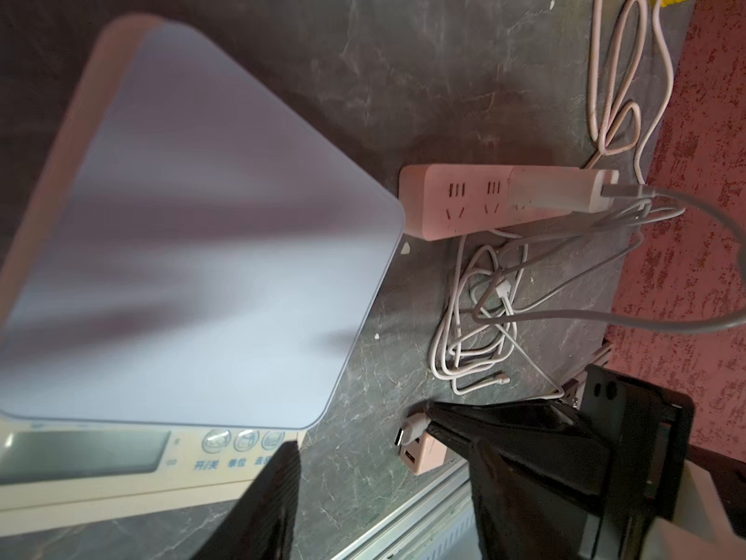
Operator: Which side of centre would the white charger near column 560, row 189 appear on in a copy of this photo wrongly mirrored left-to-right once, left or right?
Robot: Left
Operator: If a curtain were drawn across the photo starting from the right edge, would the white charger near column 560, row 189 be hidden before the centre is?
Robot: Yes
